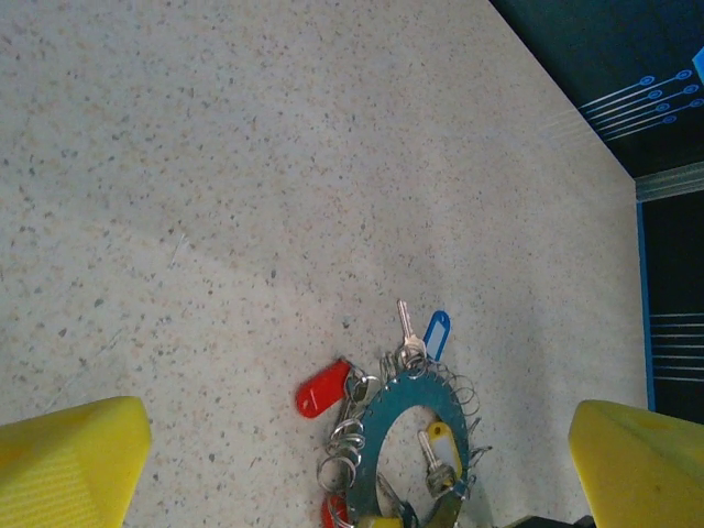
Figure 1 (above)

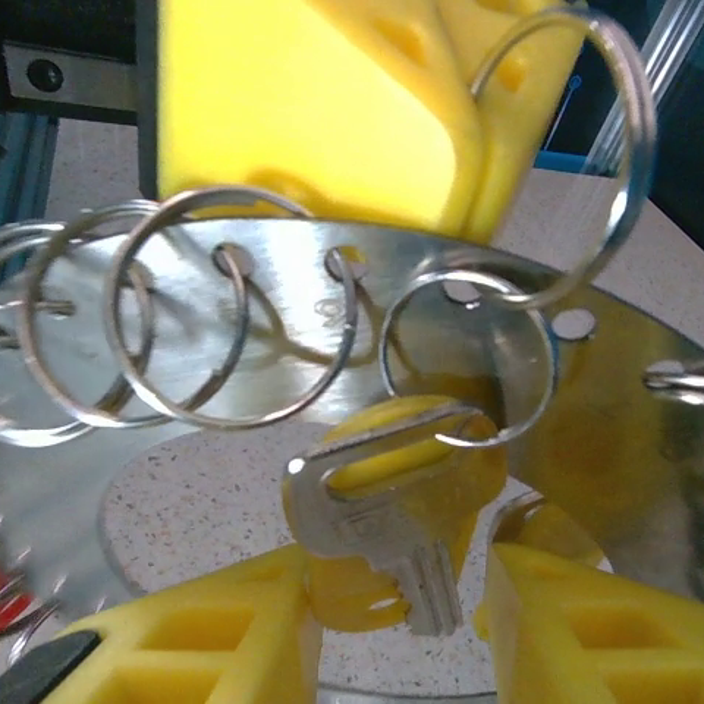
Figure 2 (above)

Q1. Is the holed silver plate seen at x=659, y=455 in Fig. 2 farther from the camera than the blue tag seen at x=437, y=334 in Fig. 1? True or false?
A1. false

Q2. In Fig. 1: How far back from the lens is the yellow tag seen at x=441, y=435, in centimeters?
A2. approximately 33.8 cm

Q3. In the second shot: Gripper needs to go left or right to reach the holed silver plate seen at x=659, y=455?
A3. right

